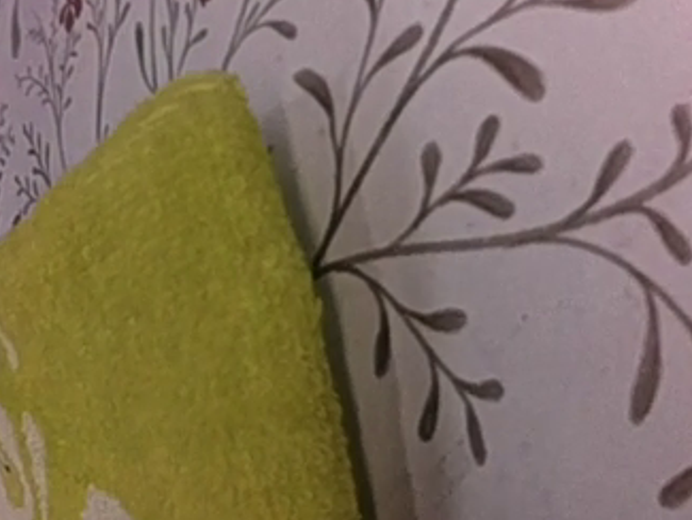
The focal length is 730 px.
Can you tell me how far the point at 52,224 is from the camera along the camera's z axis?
0.118 meters

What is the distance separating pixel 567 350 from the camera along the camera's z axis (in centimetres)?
7.9

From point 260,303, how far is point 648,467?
0.054 m

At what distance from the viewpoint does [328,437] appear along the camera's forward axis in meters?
0.094

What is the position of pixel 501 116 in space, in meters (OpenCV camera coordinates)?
(0.019, -0.017, 0.085)

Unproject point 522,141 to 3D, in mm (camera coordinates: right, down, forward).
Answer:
(21, -14, 83)

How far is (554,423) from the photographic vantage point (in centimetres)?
7.9

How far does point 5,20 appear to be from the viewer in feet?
0.654

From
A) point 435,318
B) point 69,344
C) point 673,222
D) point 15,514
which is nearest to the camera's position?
point 673,222

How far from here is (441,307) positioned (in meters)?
0.091

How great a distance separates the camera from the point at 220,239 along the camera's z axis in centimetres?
10.0

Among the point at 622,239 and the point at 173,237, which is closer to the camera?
the point at 622,239

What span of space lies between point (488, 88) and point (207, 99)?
39 mm

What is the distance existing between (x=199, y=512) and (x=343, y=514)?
2.5 cm

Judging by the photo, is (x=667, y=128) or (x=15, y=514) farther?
(x=15, y=514)

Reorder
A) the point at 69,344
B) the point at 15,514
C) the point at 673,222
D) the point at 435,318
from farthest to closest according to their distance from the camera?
the point at 15,514 > the point at 69,344 > the point at 435,318 > the point at 673,222

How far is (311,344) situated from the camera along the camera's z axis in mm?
96

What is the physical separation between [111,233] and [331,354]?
39 mm

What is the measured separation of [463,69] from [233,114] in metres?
0.032

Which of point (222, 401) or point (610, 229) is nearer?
point (610, 229)

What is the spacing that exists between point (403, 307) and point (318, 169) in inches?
1.00

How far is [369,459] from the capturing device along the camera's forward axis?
0.098 metres

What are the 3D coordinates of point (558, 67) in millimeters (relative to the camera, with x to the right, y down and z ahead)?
(25, -22, 80)
